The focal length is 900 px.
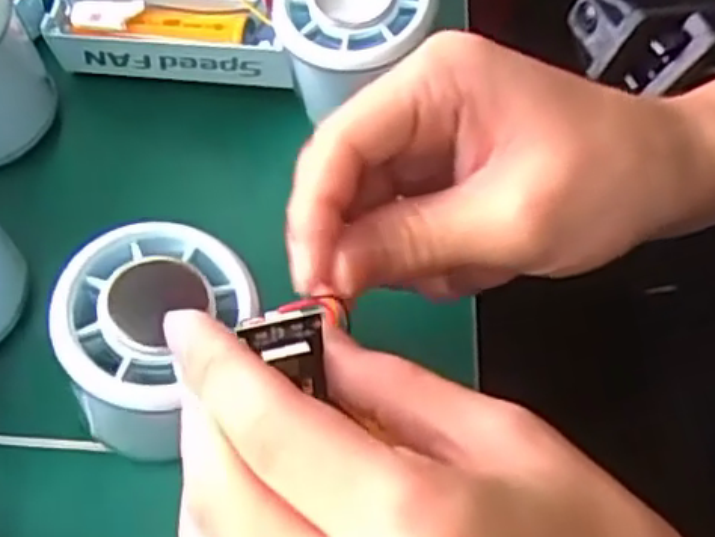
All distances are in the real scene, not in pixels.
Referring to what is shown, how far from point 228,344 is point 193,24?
0.592 feet

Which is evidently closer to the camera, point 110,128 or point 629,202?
point 629,202

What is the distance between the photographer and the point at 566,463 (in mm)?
212

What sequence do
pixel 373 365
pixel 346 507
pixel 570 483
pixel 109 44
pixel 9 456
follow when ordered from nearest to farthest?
pixel 346 507
pixel 570 483
pixel 373 365
pixel 9 456
pixel 109 44

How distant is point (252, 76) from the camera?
1.137 feet

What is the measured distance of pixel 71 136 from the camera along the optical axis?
1.200 feet

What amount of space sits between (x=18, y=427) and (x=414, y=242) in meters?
0.148

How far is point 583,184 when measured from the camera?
9.76 inches

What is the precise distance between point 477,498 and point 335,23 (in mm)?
186

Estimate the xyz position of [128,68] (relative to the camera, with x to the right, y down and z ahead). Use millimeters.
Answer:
(-92, -80, 356)

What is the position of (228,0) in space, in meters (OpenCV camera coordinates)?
(-0.050, -0.104, 0.344)

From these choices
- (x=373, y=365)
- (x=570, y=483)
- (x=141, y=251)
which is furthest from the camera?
(x=141, y=251)

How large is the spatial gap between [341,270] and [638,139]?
0.093m

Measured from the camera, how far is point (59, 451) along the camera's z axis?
29.6 cm

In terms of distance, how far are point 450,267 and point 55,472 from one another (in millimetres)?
145

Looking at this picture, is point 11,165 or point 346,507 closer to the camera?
point 346,507

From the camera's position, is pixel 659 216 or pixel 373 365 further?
pixel 659 216

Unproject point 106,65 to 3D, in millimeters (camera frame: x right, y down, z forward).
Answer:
(-102, -82, 358)

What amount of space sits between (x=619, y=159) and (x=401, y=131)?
6.0 centimetres

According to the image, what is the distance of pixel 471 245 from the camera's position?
0.254 meters

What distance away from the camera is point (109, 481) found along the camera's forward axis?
291 millimetres

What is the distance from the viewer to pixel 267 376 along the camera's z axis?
20.0 cm

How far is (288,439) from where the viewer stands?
0.190m
